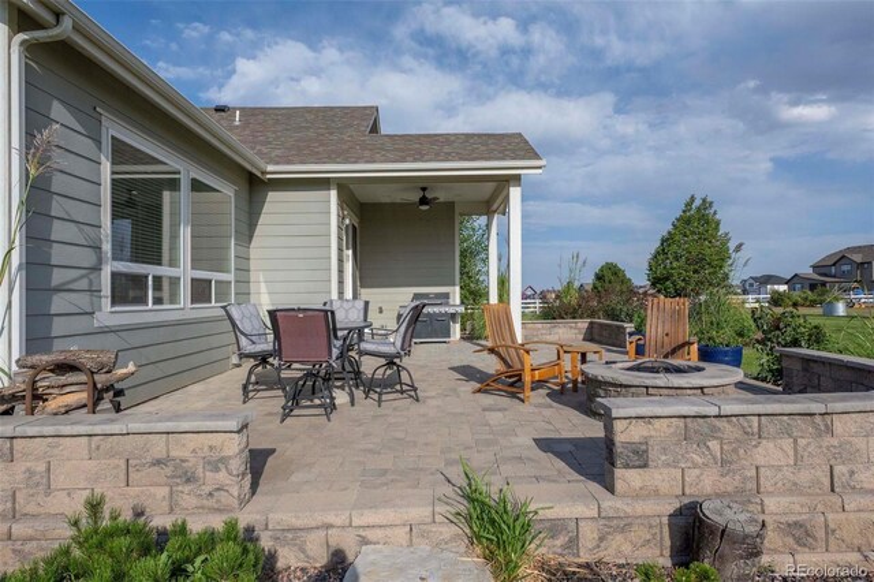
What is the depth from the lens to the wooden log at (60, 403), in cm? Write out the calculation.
Edge pixels: (35, 410), (86, 400)
Physical span across the view ≈ 29.9 cm
Span in the image = √((86 − 35)² + (410 − 400)²) = 52 px
Focal length ≈ 490 px
Distance = focal length × physical span / span in the image = 490 × 29.9 / 52 = 281.8 cm
